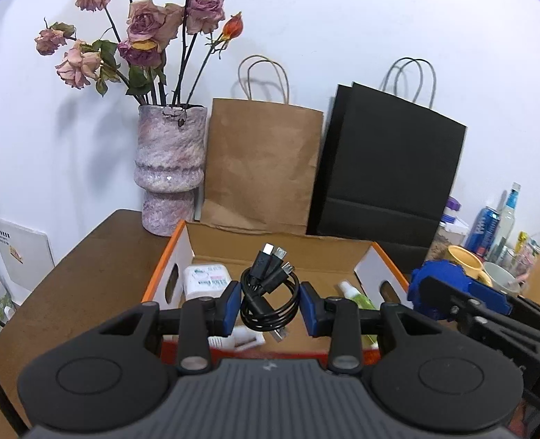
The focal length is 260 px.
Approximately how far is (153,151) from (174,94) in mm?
98

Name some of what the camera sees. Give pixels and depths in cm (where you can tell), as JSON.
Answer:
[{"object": "green spray bottle", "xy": [355, 298]}, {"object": "brown paper bag", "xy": [262, 165], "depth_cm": 45.8}, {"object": "open orange-edged cardboard box", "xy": [168, 263], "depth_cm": 29.8}, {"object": "white packet", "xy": [206, 278], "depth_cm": 31.6}, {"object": "pink vase", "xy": [169, 173], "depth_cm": 40.6}, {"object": "black paper bag", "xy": [390, 175], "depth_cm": 41.4}]

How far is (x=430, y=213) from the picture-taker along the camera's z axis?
43.6 centimetres

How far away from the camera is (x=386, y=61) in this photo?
0.42m

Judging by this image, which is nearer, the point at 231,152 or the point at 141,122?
the point at 141,122

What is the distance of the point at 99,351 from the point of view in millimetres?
54

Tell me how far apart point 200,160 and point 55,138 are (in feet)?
1.51

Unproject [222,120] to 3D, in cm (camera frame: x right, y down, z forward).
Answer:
(-8.7, -18.2, 44.6)

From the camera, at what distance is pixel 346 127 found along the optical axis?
387 millimetres

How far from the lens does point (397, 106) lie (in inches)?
14.56

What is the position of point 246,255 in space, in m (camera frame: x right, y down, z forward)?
(-0.040, 0.059, 0.427)

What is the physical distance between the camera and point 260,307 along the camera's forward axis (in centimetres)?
13.9

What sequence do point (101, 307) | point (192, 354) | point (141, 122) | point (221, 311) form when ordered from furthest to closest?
point (141, 122)
point (101, 307)
point (221, 311)
point (192, 354)

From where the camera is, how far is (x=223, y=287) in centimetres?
30.7

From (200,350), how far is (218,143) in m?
0.44

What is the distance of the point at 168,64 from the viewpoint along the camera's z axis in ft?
1.42

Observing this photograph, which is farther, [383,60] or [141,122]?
[383,60]

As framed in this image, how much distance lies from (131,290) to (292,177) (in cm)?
33.0
